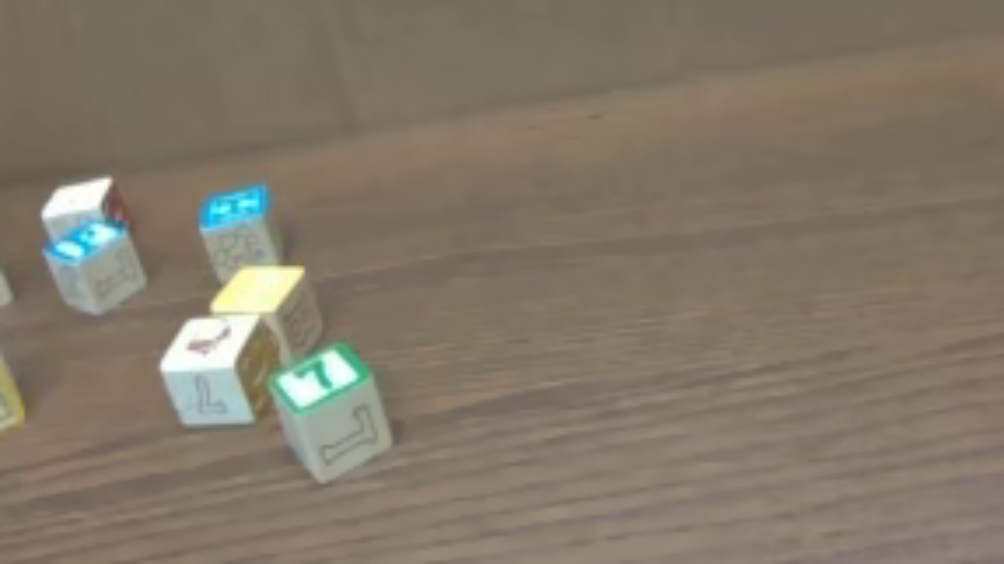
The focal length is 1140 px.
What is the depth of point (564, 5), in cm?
61.4
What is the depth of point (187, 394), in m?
0.422
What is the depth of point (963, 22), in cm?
60.4
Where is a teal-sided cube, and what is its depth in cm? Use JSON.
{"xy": [323, 390], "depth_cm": 38.3}
